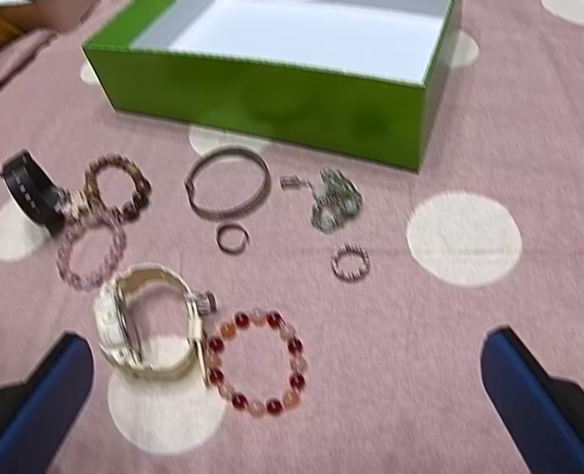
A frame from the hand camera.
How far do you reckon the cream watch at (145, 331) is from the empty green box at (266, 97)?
168 millimeters.
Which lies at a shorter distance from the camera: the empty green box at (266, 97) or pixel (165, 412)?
Pixel (165, 412).
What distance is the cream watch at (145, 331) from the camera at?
267 millimeters.
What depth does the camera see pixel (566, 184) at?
278 millimeters.
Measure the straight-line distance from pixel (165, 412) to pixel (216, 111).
213 millimeters.
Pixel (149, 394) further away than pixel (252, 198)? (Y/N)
N.
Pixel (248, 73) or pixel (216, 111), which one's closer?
Pixel (248, 73).
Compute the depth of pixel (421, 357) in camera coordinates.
235 millimeters.
